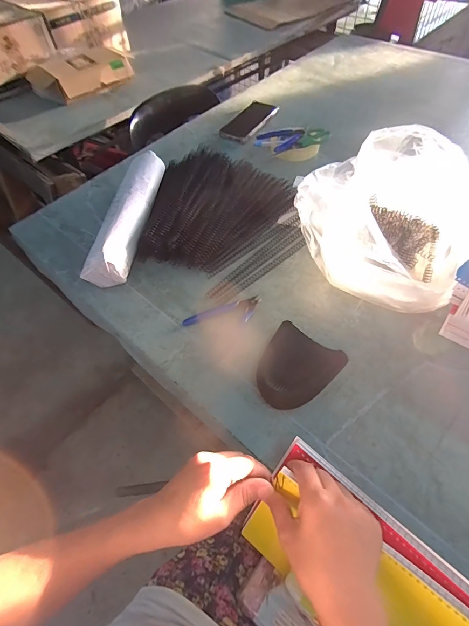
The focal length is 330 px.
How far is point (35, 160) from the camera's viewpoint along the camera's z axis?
1129 millimetres

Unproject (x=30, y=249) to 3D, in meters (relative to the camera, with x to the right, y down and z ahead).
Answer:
(-0.408, -0.126, 0.658)

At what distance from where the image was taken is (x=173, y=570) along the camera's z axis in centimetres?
45.3

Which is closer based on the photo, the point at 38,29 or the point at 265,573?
the point at 265,573

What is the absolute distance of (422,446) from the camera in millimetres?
379

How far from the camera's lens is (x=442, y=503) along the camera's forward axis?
1.138ft

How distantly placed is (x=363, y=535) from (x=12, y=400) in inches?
62.81

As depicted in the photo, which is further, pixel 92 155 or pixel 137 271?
pixel 92 155

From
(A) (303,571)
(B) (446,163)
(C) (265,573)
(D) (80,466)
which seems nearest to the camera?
(A) (303,571)

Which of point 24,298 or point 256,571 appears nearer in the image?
point 256,571

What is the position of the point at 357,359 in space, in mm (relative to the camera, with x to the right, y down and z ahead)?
(169, 65, 452)

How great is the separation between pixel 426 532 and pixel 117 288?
1.736ft

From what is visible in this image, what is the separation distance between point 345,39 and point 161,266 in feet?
3.993

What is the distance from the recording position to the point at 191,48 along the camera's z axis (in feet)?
5.200

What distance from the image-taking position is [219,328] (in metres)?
0.489

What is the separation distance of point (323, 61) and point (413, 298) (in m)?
1.035

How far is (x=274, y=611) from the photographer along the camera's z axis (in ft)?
1.294

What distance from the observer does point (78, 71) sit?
1313mm

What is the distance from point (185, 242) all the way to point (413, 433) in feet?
1.453

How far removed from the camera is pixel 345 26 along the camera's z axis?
213.8 cm

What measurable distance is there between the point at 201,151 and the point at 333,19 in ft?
6.910

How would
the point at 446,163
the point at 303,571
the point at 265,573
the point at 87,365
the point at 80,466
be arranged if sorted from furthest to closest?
the point at 87,365 → the point at 80,466 → the point at 446,163 → the point at 265,573 → the point at 303,571

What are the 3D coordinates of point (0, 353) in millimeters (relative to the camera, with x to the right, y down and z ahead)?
(-1136, 199, 1573)
